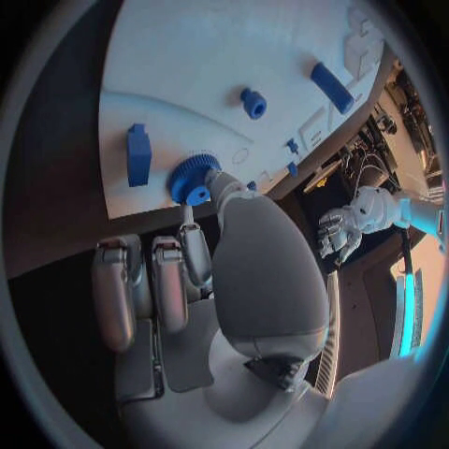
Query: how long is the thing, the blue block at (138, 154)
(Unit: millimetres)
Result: 32
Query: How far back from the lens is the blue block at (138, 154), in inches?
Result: 2.1
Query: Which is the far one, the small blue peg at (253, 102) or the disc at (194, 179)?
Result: disc
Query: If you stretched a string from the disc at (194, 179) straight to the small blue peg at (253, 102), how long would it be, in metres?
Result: 0.082
